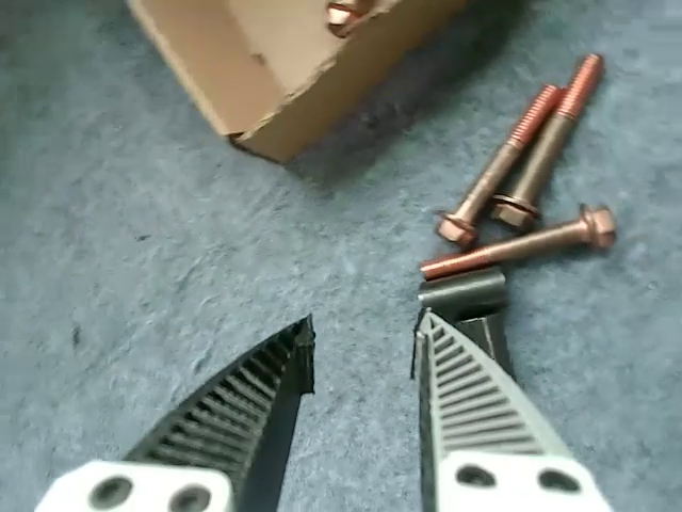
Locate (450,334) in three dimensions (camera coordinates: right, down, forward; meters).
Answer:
(0.027, 0.019, 0.117)

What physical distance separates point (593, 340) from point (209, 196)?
18.7 centimetres

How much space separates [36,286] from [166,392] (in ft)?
0.346

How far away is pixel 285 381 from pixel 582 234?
0.133 m

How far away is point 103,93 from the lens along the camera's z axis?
0.270 metres

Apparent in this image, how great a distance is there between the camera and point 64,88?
27.9cm

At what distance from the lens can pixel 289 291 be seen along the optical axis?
0.231 metres

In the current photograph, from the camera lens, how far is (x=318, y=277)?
0.226 metres

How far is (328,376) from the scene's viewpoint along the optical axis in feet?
0.735

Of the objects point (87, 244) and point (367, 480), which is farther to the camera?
point (87, 244)

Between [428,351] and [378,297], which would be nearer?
[428,351]

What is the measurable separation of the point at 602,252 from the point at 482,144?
6.5cm

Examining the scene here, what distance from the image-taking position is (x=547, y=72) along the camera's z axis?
199mm

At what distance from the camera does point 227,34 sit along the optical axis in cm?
22.9

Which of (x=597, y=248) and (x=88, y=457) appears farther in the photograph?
(x=88, y=457)

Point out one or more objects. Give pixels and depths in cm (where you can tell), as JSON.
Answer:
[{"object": "loose sleeve", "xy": [461, 291], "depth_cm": 19.1}, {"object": "cardboard box", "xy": [308, 95], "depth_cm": 18.7}, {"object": "bolt", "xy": [343, 14]}]

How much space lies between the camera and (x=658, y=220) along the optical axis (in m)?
0.185

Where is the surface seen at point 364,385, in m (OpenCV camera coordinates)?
(0.011, 0.059, 0.219)
